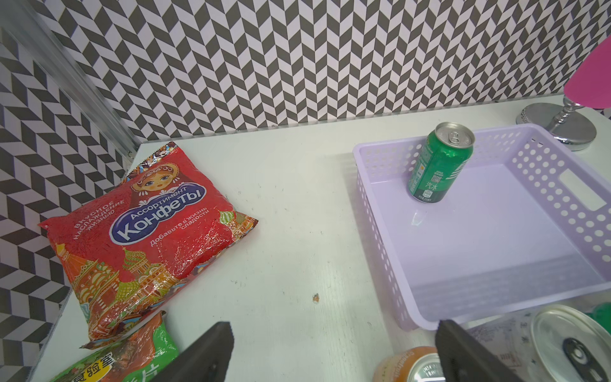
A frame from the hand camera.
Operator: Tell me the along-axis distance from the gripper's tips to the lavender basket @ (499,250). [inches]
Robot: 8.0
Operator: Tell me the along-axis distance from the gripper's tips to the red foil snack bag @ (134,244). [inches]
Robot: 7.0
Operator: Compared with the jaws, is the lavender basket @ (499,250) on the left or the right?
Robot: right
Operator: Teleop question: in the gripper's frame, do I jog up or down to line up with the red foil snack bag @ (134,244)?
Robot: down
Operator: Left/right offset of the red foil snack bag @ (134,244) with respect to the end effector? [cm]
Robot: left: 26.4
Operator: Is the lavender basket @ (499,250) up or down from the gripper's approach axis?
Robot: down
